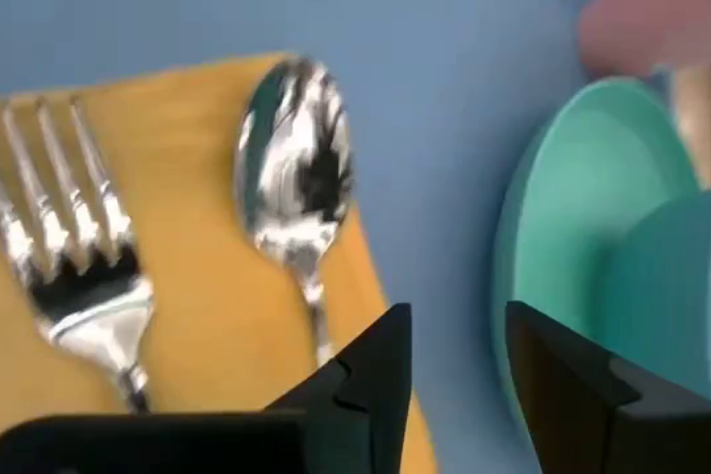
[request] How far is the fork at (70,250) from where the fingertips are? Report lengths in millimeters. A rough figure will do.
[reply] 106 millimeters
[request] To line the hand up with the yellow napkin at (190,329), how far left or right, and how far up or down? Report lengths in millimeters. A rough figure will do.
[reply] left: 83 millimeters / down: 19 millimeters
